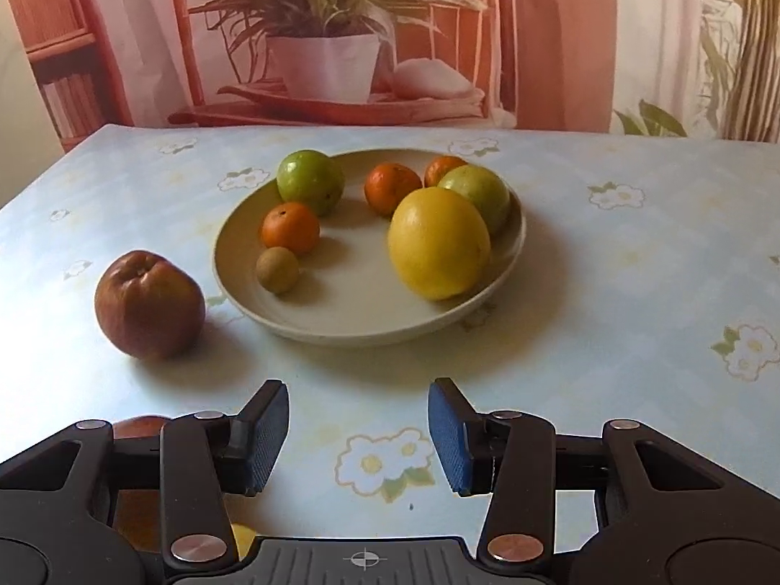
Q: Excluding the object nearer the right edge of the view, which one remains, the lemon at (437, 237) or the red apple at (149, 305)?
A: the red apple
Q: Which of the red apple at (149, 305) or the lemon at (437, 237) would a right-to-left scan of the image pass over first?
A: the lemon
